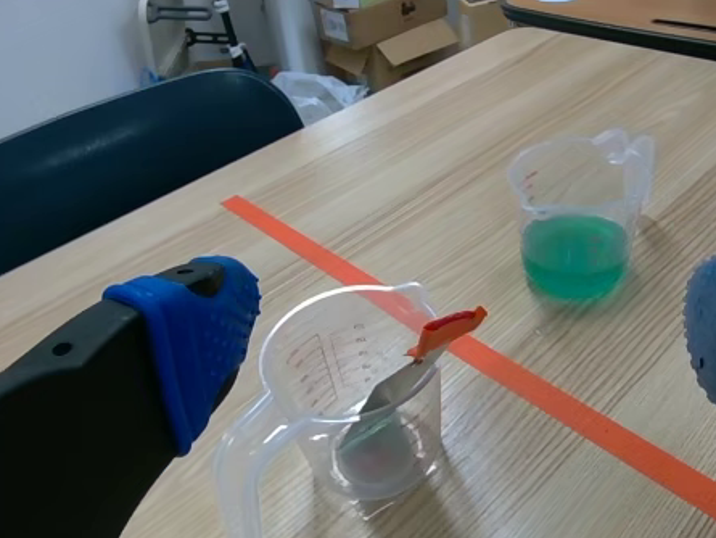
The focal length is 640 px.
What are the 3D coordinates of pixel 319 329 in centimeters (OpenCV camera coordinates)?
(-2.1, 3.3, 35.5)

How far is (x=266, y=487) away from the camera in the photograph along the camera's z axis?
0.364 m

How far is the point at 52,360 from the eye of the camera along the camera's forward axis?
81 millimetres

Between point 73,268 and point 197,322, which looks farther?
point 73,268

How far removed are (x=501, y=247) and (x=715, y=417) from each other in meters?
0.207

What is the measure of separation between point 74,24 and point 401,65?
45.48 inches

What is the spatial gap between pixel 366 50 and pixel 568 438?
2.321 meters

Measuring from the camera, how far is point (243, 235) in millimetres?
573

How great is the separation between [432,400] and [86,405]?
249mm

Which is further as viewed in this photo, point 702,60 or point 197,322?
point 702,60

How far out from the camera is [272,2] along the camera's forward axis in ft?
8.163

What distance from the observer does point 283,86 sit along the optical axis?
234.3cm

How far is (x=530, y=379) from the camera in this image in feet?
1.274

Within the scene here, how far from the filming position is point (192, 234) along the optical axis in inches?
23.21

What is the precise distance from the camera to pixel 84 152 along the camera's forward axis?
2.175 ft

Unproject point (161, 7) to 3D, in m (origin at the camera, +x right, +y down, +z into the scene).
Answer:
(-0.671, -0.901, 2.228)

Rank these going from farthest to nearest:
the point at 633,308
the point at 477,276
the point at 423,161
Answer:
1. the point at 423,161
2. the point at 477,276
3. the point at 633,308

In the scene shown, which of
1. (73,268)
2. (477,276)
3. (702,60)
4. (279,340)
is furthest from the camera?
(702,60)

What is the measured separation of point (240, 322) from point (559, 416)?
29.3cm

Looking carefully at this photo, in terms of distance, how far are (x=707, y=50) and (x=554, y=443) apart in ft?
2.048

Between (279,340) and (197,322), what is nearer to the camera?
(197,322)

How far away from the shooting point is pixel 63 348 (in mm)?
86

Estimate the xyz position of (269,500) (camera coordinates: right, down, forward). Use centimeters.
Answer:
(-4.8, 12.8, 35.7)
